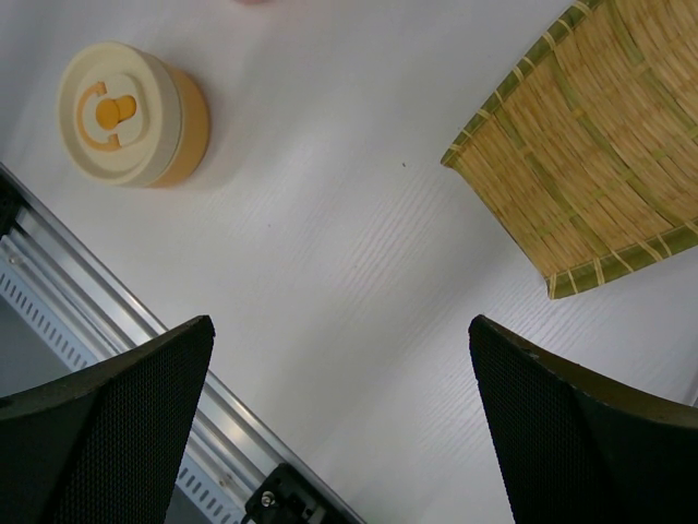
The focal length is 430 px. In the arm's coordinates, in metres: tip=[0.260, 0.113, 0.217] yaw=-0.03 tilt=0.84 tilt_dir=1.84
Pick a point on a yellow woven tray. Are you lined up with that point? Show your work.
Yellow woven tray: at (580, 150)
Spot straight below the gripper: (419, 270)
Gap right in the picture ≈ 0.110 m
Gap up in the picture ≈ 0.089 m
Picture right, in the arm's axes = (cos(yaw), sin(yaw)) = (cos(-0.03), sin(-0.03)) = (1.000, -0.030)
Picture up, in the arm's axes = (-sin(yaw), cos(yaw)) = (0.030, 1.000)
Move = gap right · picture right + gap up · picture up = 0.110 · (1.000, -0.030) + 0.089 · (0.030, 1.000) = (0.113, 0.086) m
New position = tip + move = (0.260, 0.113) + (0.113, 0.086) = (0.373, 0.199) m
Distance to move = √(0.113² + 0.086²) = 0.142 m
Lined up (within 0.02 m)? 0.142 ≥ 0.02, so no
